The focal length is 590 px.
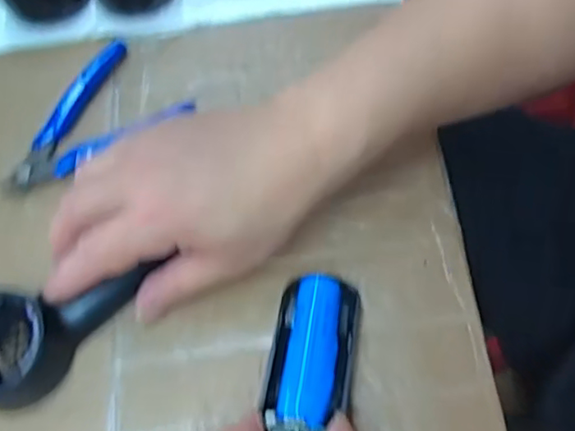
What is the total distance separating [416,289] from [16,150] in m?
0.256

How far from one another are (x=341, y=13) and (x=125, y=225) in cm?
22.2

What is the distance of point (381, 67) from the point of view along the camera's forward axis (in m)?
0.278

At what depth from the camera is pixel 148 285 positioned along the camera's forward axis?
0.305 meters

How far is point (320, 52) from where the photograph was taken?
398mm

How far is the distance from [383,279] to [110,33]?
0.255 meters

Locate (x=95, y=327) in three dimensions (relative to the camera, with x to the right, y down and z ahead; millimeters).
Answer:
(-103, 61, 319)

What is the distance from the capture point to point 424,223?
0.338 metres

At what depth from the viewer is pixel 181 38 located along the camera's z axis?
41.2 cm

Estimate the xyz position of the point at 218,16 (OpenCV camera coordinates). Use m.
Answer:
(-0.047, -0.138, 0.416)

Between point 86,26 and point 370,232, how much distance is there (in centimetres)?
25.0

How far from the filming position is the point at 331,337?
285 millimetres

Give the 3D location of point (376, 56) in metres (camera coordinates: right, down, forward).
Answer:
(0.043, -0.076, 0.283)

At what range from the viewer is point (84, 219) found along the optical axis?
11.59 inches

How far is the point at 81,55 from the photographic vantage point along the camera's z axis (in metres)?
0.408

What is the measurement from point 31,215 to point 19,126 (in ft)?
0.226

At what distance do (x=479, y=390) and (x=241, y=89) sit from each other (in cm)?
23.3

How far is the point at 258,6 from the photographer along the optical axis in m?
0.417
